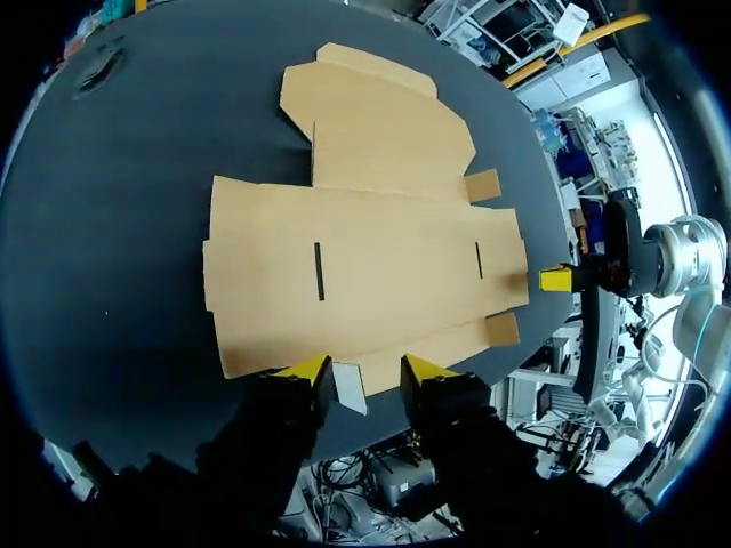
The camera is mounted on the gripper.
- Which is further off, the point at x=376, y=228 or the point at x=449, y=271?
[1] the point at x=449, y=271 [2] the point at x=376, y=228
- 1
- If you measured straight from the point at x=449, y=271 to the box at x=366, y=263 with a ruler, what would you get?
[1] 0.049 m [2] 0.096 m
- 2
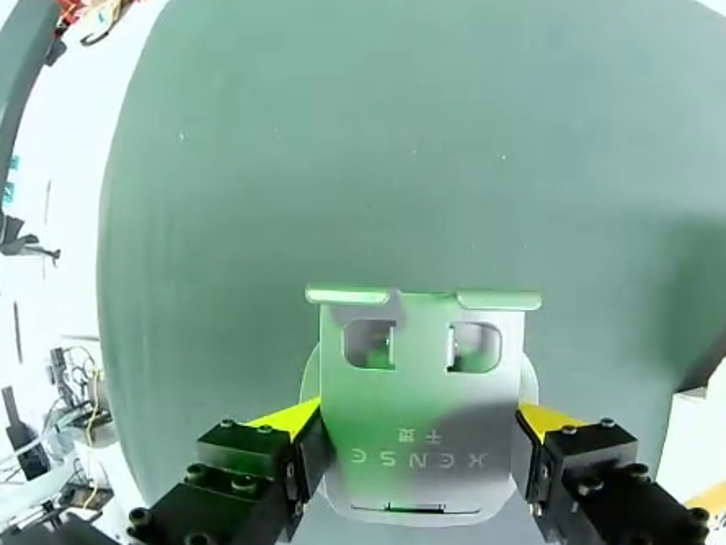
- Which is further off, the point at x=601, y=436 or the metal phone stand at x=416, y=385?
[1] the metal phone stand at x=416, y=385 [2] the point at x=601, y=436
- 1
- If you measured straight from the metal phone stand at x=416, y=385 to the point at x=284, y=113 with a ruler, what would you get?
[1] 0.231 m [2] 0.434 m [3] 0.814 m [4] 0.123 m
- 1
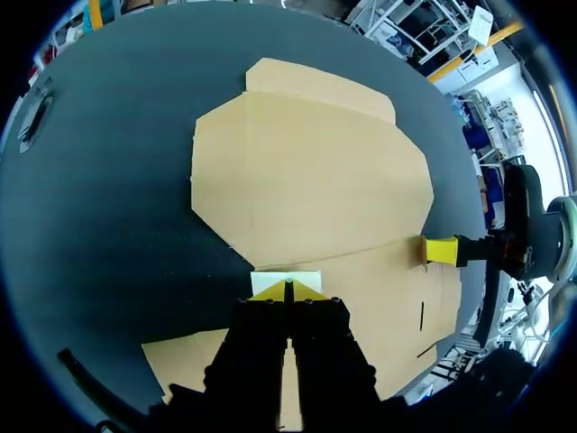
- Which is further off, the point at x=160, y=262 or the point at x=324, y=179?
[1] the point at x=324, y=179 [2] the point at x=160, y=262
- 1
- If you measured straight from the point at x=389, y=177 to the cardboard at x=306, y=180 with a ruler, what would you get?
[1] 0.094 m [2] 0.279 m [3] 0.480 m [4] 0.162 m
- 1
